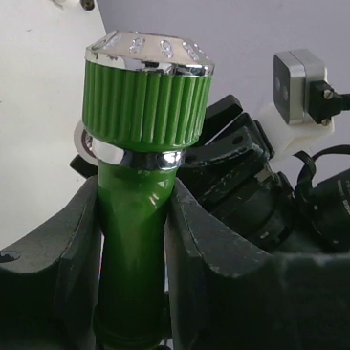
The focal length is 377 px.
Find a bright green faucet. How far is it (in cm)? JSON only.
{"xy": [142, 126], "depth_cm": 10.2}
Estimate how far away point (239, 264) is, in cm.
6.9
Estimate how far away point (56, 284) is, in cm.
5.5
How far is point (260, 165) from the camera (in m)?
0.237
